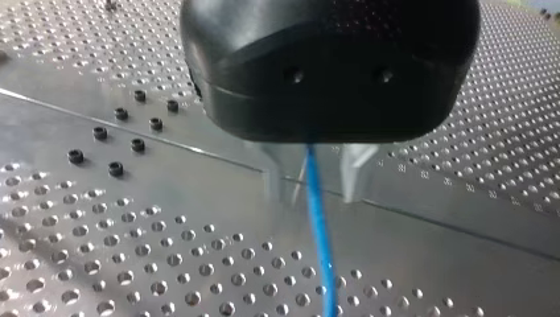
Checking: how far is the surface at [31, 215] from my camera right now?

24.4 cm

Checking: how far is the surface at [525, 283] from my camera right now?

27.8 cm

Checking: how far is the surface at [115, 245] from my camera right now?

24.4 cm

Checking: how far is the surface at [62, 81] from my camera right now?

35.1 cm

